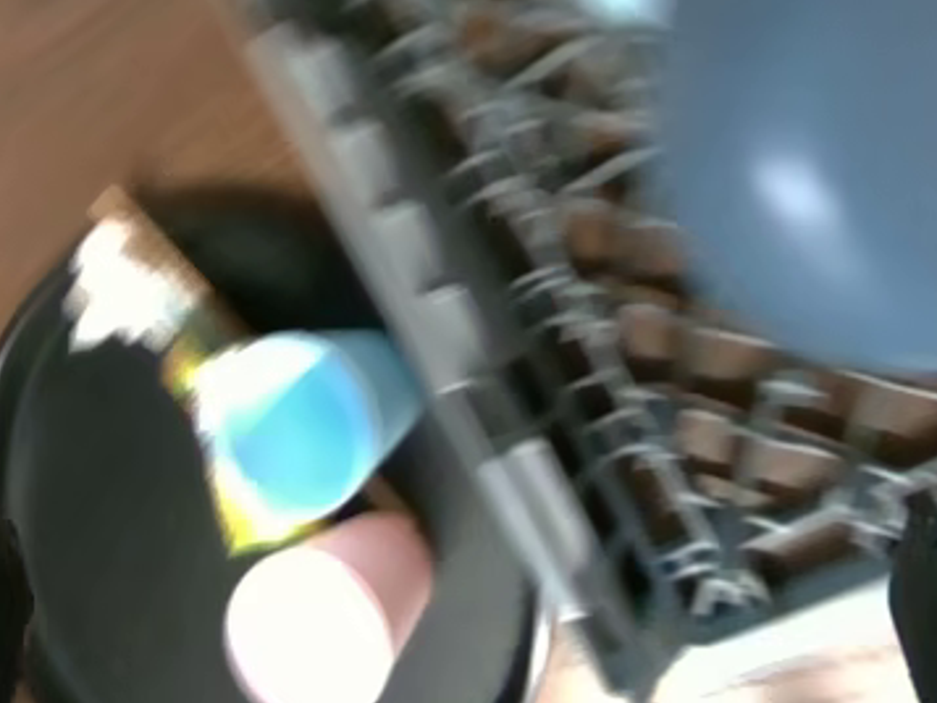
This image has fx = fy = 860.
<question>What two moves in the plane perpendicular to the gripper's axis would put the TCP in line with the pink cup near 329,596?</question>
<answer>5.7 cm to the left, 20.4 cm down</answer>
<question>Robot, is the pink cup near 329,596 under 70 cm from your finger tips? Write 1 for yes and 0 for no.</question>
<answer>1</answer>
